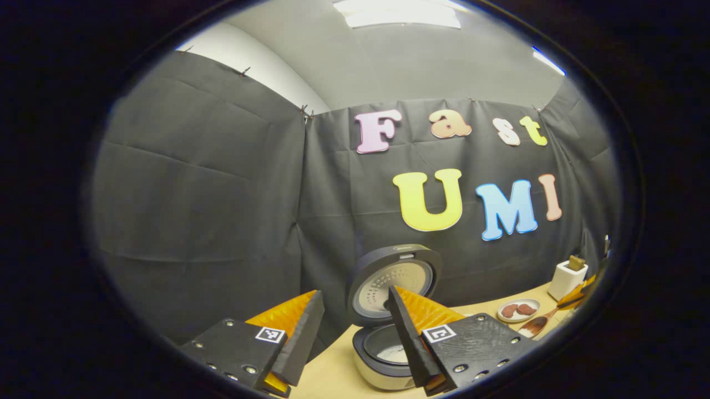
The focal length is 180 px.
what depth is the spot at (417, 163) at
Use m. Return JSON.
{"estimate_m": 0.869}
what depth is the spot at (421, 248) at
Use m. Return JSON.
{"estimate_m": 0.346}
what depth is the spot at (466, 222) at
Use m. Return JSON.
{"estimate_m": 0.722}
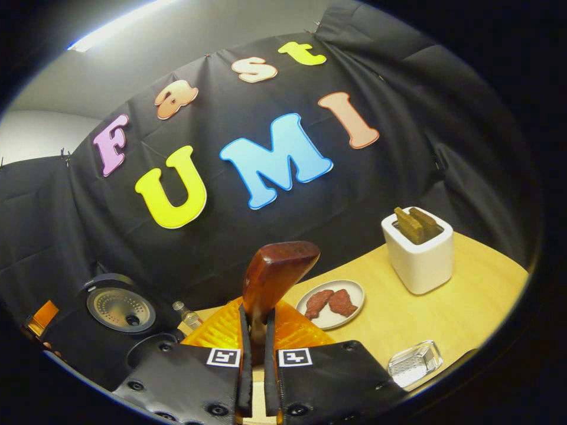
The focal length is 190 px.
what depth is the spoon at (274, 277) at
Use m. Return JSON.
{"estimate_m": 0.084}
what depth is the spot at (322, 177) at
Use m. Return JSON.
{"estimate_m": 0.711}
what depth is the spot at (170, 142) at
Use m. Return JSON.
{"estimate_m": 0.666}
